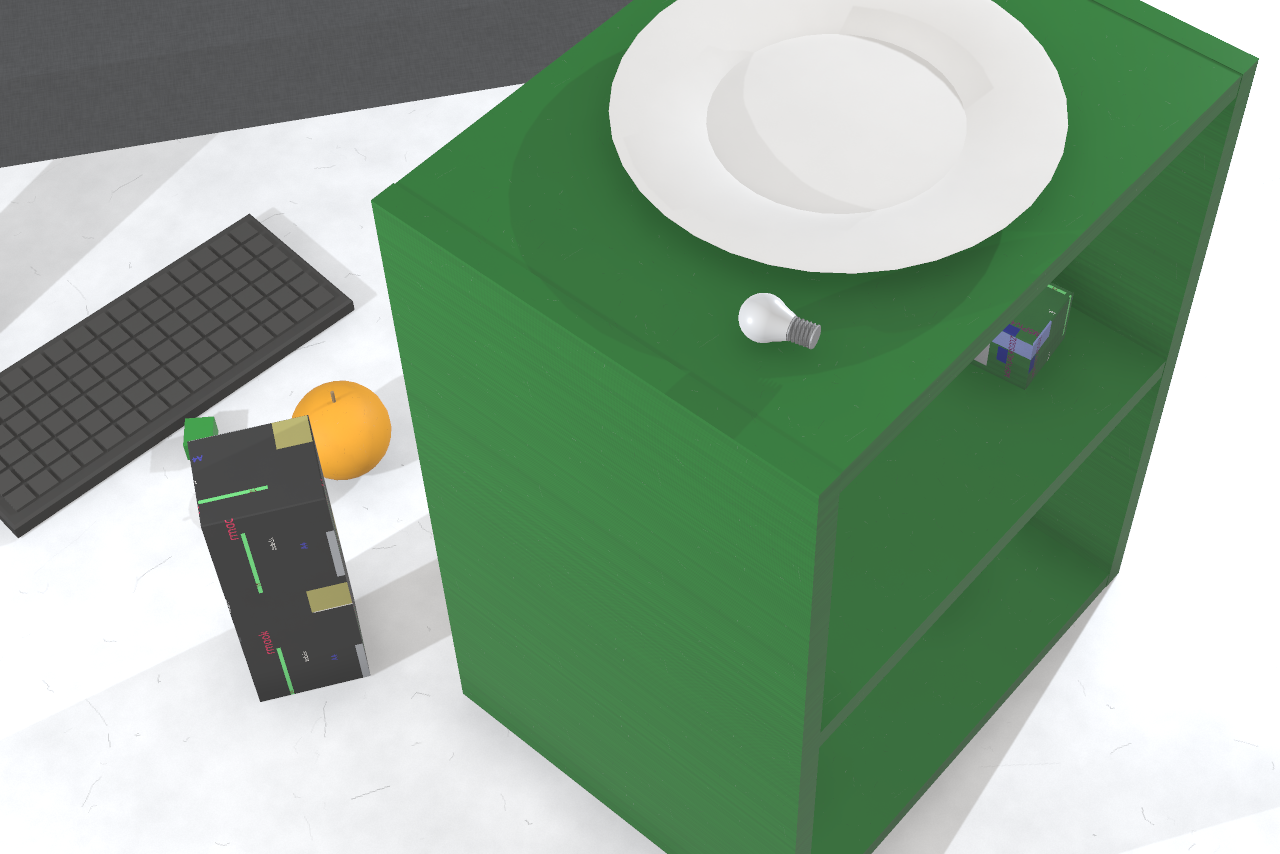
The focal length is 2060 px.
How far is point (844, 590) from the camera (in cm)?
111.1
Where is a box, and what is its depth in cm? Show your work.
Location: (278, 556)
Opposite edges: (217, 573), (339, 543)
Size in the image = √((339 − 217)² + (573 − 543)²) = 126 px
Actual size ≈ 7.4 cm
Depth = focal length × actual size / size in the image = 2060 × 7.4 / 126 = 121.0 cm
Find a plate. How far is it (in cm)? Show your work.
Location: (839, 126)
Opposite edges: (612, 137), (1065, 137)
Size in the image = 1065 − 612 = 453 px
Actual size ≈ 21.7 cm
Depth = focal length × actual size / size in the image = 2060 × 21.7 / 453 = 98.7 cm
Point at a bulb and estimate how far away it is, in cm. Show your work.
Location: (775, 322)
Opposite edges: (739, 315), (819, 324)
Size in the image = √((819 − 739)² + (324 − 315)²) = 81 px
Actual size ≈ 3.6 cm
Depth = focal length × actual size / size in the image = 2060 × 3.6 / 81 = 91.6 cm
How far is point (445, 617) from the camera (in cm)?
139.0
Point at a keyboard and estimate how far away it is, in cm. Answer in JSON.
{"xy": [152, 365], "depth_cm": 151.4}
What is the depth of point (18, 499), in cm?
144.1
